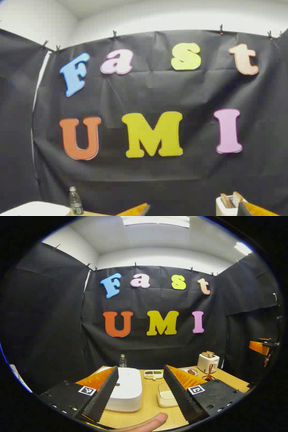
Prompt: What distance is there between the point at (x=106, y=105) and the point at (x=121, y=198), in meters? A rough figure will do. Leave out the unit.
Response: 0.68

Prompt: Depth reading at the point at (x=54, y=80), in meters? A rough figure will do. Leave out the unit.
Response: 1.29

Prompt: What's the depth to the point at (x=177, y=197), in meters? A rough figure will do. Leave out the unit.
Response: 0.90

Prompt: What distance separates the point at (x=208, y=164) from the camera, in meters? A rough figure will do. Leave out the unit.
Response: 0.92

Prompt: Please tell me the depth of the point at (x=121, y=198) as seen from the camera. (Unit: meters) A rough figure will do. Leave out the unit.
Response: 0.95

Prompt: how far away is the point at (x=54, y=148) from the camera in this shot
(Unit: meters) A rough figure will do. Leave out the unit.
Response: 1.11

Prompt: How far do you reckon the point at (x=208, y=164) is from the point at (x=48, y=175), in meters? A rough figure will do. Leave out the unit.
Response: 1.13

